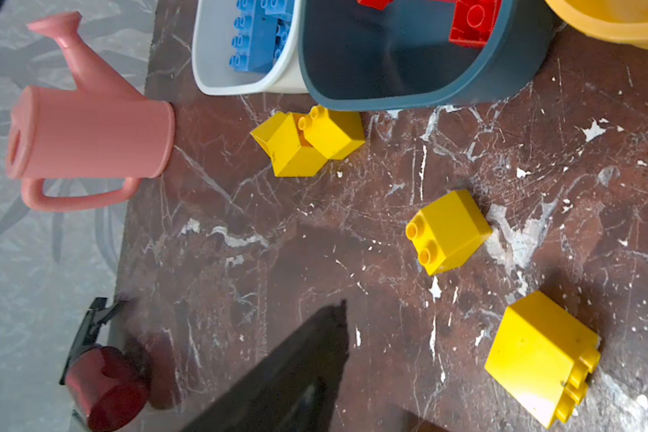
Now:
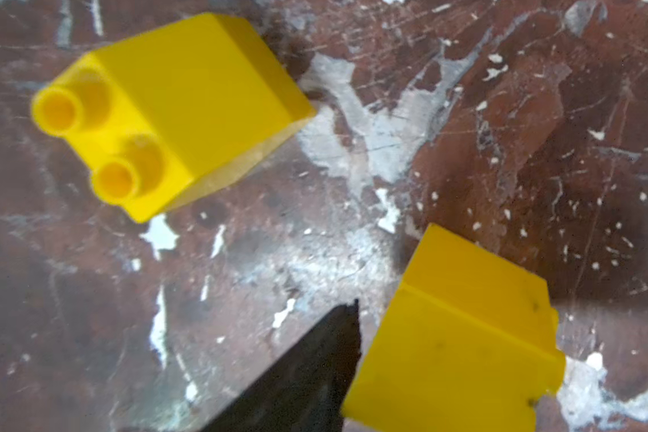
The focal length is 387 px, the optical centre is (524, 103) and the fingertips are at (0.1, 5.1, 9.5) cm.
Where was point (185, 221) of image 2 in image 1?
[444, 283]
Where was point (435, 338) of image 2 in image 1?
[520, 337]
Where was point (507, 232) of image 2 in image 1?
[580, 301]
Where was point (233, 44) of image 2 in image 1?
[460, 200]
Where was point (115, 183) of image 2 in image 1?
[424, 258]
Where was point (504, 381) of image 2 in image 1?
[549, 368]
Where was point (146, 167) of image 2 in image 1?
[432, 252]
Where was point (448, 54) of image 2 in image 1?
[544, 200]
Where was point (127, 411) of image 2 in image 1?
[420, 382]
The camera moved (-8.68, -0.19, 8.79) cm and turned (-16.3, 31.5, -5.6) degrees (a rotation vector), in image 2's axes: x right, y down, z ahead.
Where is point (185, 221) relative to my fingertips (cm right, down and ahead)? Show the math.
Match in image 1: (444, 283)
Lens distortion: small, but non-square pixels can throw off triangulation
Estimated depth ≈ 11.2 cm
Right of the camera ≈ -9.8 cm
Down from the camera ≈ 3.2 cm
Offset = (right, down, depth) - fingertips = (-9.8, 3.2, 11.2) - (0.1, 5.1, 9.5) = (-9.9, -1.9, 1.7) cm
Would the fingertips close on that exact spot? no
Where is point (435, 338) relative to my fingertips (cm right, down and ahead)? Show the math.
Match in image 1: (520, 337)
Lens distortion: small
With the camera's turn undone = (520, 337) rotated by (16.3, -31.5, 5.6) degrees = (276, 219)
Disparity in x = 276 - 435 = -159 px
Pixels from centre = 276 - 524 = -248 px
Depth = (focal length * move right - pixels from centre * move ahead) / disparity = (387 * (-8.68) - (-248) * 8.79) / (-159) = (-3359.16 - (-2179.92)) / (-159) = -1179.24 / (-159) = 7.4 cm
Right of the camera ≈ -1.7 cm
Down from the camera ≈ 4.2 cm
Offset = (right, down, depth) - fingertips = (-1.7, 4.2, 7.4) - (0.1, 5.1, 9.5) = (-1.8, -0.9, -2.1) cm
Would the fingertips close on that exact spot? maybe
